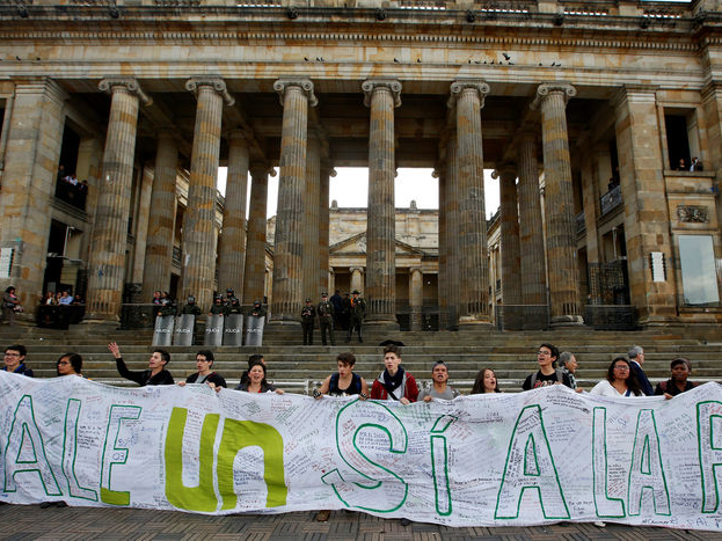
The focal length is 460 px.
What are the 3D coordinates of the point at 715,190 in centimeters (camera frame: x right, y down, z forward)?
(1352, -305, 1666)

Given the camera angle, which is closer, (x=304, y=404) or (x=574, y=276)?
(x=304, y=404)

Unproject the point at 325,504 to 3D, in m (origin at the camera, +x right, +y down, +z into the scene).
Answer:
(-0.35, 2.35, 4.67)

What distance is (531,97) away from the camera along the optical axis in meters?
18.6

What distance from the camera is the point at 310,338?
1453 centimetres

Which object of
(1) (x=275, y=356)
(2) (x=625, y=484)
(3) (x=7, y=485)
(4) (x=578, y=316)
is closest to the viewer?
(2) (x=625, y=484)

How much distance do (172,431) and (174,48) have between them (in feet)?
57.6

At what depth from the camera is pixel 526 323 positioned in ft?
59.2

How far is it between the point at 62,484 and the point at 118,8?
18444 mm

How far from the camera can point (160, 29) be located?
59.6 feet

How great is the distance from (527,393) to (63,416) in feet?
16.6

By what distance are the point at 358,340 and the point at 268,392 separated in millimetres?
10037

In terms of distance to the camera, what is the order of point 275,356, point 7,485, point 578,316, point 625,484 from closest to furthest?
point 625,484 < point 7,485 < point 275,356 < point 578,316

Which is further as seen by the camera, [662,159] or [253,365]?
[662,159]

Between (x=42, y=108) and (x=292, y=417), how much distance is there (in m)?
19.3

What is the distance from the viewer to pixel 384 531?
14.1ft

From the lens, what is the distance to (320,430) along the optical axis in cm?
492

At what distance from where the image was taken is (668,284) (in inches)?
631

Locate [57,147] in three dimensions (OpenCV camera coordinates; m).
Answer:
(-11.95, -4.86, 19.21)

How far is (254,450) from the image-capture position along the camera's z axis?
496 cm

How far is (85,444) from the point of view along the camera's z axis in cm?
522

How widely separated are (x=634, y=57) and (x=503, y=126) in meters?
6.02

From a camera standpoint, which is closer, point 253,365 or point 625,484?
point 625,484
